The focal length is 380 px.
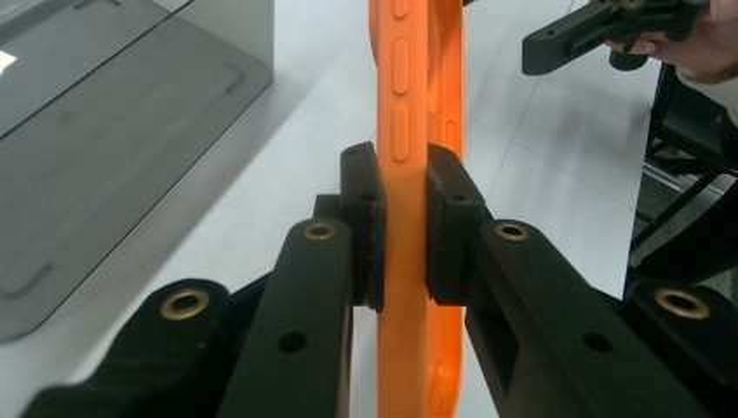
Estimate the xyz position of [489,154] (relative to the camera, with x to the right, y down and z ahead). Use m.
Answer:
(0.093, -0.041, 0.284)

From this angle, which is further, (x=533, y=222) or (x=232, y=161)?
(x=533, y=222)

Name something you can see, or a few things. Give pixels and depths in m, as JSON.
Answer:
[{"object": "case", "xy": [409, 131], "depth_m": 0.098}]

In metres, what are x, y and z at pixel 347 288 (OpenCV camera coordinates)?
(-0.003, 0.014, 0.064)

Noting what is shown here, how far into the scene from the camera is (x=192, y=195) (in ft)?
0.73

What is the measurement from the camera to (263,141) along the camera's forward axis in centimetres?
24.8

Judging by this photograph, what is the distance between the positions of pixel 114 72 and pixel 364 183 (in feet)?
0.38

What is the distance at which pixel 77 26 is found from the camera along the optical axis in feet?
0.84

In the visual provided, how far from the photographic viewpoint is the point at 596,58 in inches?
14.50

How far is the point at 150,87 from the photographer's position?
0.16 meters

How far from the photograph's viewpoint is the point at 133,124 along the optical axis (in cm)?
16.3

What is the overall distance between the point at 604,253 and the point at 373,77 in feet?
0.70

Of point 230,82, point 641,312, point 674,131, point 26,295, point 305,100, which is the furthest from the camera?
point 674,131

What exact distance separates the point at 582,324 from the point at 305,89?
0.837 feet

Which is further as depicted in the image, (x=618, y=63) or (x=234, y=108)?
(x=618, y=63)

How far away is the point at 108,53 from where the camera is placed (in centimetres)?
25.3

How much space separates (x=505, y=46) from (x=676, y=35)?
6.98 inches

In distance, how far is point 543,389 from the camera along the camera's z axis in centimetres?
5.3
